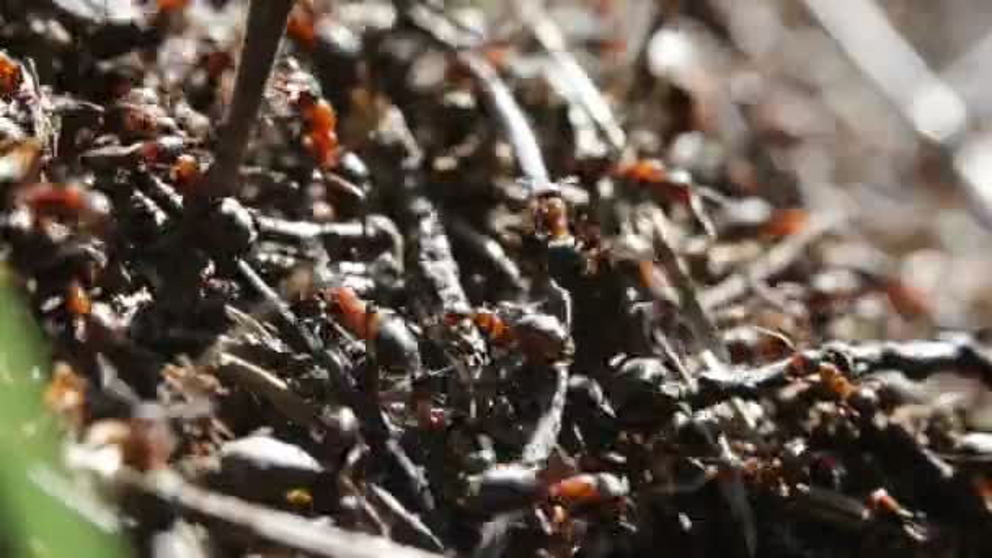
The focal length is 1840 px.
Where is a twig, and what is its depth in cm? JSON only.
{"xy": [686, 292], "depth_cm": 13.6}
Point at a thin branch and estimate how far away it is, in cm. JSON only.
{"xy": [767, 265], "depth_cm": 15.6}
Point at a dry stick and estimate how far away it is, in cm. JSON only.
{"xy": [349, 392], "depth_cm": 11.6}
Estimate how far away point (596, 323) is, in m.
0.13
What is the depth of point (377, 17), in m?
0.16
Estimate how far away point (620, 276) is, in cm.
13.3
